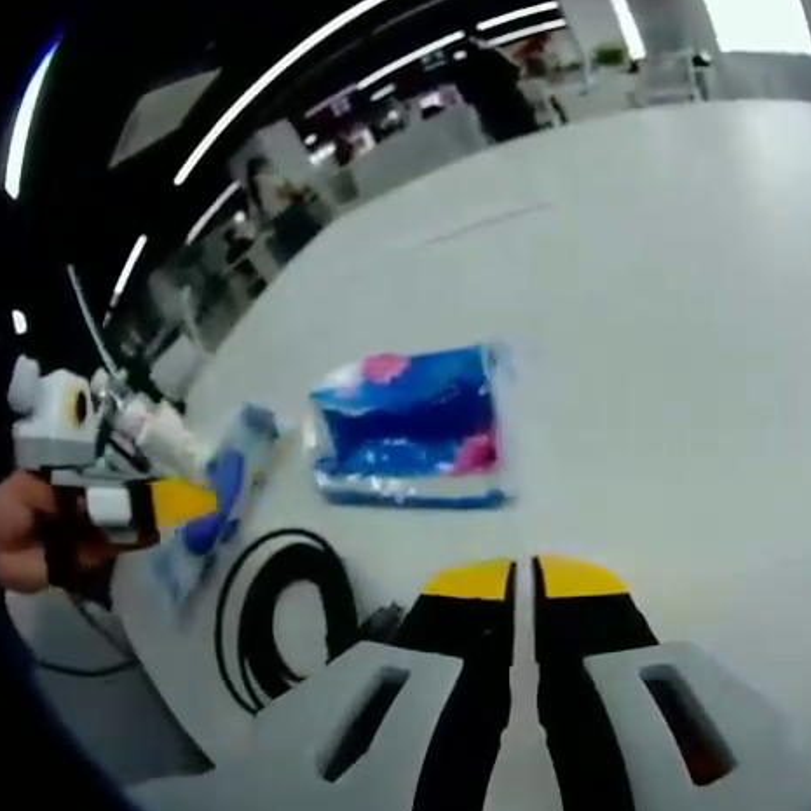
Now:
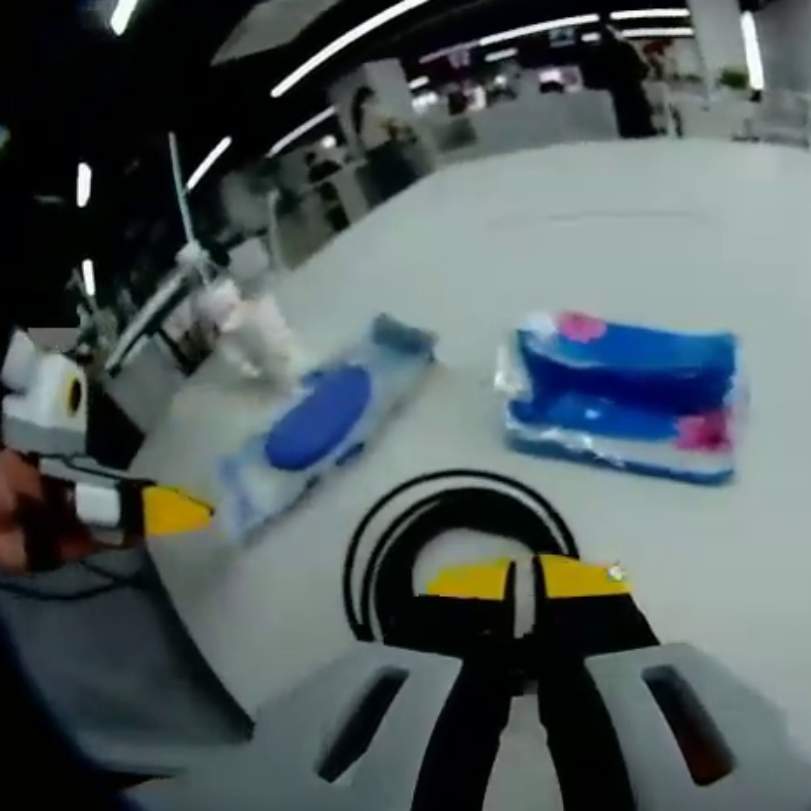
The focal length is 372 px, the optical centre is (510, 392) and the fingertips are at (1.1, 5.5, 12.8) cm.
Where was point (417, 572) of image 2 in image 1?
[276, 631]
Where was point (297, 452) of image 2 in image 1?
[202, 537]
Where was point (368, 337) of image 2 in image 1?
[243, 422]
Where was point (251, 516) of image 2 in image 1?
[178, 599]
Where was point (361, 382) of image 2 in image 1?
[237, 465]
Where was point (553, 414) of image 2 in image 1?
[350, 464]
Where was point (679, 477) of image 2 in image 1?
[456, 504]
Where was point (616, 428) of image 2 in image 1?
[399, 466]
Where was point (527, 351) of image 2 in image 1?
[324, 409]
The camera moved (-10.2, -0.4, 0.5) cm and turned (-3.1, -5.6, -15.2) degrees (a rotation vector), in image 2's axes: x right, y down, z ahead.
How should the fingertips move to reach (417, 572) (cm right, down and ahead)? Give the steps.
In image 1: (276, 631)
Lens distortion: too large to triangulate
Estimated depth: about 16.3 cm
Right of the camera: about -4.6 cm
Down from the camera: about 8.9 cm
Offset = (right, down, depth) - fingertips = (-4.6, 8.9, 16.3) - (1.1, 5.5, 12.8) = (-5.7, 3.4, 3.5) cm
Is that point where the fingertips would close? no
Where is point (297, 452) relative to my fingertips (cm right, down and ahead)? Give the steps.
In image 1: (202, 537)
Lens distortion: too large to triangulate
Estimated depth: about 23.4 cm
Right of the camera: about -15.4 cm
Down from the camera: about 4.4 cm
Offset = (right, down, depth) - fingertips = (-15.4, 4.4, 23.4) - (1.1, 5.5, 12.8) = (-16.5, -1.1, 10.6) cm
Is that point where the fingertips would close? no
